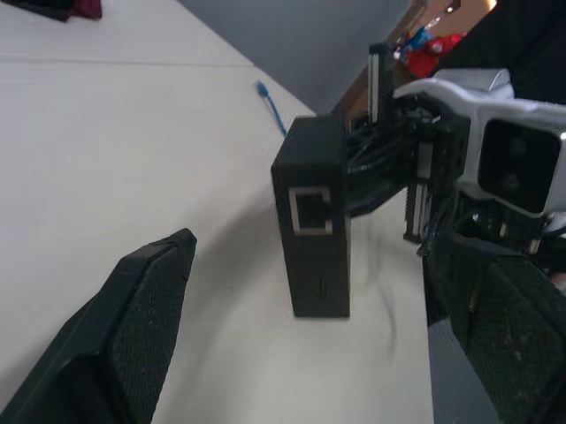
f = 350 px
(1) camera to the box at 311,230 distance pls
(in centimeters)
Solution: 10.1
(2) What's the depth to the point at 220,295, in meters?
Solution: 0.205
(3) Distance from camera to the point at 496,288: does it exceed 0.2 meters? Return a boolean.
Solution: False
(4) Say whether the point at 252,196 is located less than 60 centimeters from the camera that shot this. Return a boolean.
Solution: True
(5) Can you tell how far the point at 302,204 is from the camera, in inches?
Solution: 3.9
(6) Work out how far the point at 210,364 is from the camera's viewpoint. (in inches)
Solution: 6.7
